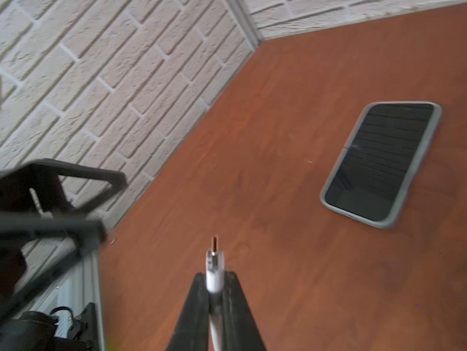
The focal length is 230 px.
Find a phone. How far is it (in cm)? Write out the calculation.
Position in the image: (389, 140)
Opposite edges: (353, 218), (405, 102)
Size in the image = sqrt((405 - 353)^2 + (218 - 102)^2) = 127 px
Physical size: about 15.5 cm
Depth = focal length * physical size / size in the image = 230 * 15.5 / 127 = 28.1 cm
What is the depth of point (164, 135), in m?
0.667
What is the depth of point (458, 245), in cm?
19.0
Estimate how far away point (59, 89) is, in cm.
51.6
